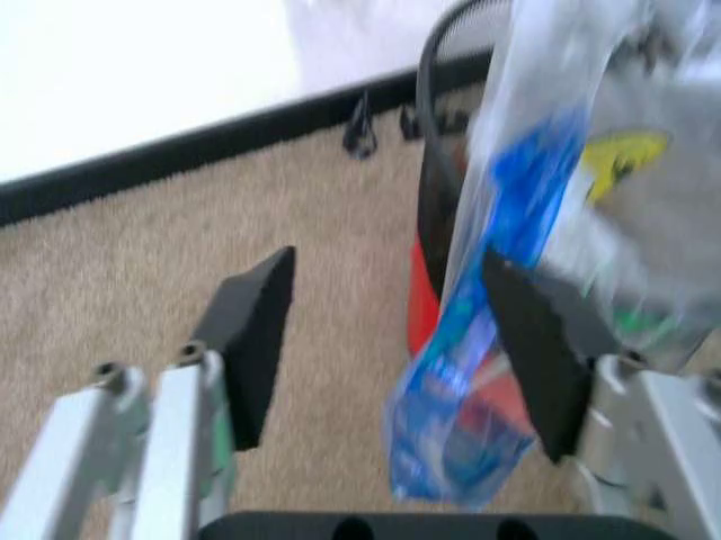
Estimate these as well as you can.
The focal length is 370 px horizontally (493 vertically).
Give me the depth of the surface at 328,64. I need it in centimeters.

52.8 cm

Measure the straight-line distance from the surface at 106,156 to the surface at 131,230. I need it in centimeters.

8.0 cm

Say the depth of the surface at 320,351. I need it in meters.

0.443 m

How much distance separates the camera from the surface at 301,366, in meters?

0.434 m

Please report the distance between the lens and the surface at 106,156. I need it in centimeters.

49.7 cm

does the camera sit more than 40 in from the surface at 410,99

no

